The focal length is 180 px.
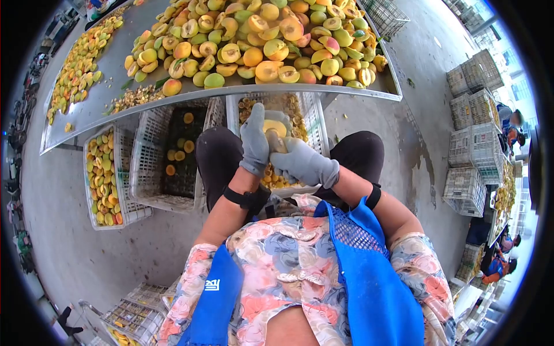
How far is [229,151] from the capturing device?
1.345 feet

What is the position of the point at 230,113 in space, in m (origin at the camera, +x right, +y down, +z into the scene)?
(-0.159, -0.217, 0.624)

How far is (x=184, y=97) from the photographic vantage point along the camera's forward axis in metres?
0.43

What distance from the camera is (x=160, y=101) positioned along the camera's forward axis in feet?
1.38

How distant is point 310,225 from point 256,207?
14.9 cm

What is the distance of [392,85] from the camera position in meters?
0.51

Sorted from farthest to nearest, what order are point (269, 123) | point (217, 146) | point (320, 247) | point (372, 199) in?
point (217, 146), point (269, 123), point (372, 199), point (320, 247)

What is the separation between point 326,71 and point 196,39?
0.43 metres

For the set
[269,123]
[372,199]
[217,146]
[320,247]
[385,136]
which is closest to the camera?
[320,247]

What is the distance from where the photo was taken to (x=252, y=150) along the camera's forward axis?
0.35m

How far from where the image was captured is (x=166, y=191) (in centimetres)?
83.7

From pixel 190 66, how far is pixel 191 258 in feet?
1.73

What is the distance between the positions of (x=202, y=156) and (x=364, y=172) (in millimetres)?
415

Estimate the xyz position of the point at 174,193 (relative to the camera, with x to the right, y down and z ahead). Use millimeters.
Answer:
(-531, 118, 847)

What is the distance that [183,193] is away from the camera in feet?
2.80

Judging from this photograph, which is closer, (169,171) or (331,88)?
(331,88)

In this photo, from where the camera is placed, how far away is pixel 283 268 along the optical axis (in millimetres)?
210

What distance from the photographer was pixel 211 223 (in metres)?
0.34

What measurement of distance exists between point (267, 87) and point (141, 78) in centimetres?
50.8

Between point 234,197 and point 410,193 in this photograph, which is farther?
point 410,193

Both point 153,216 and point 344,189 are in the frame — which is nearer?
point 344,189

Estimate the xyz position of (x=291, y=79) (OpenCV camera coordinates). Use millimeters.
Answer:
(53, -262, 454)

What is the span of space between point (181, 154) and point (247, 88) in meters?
0.59
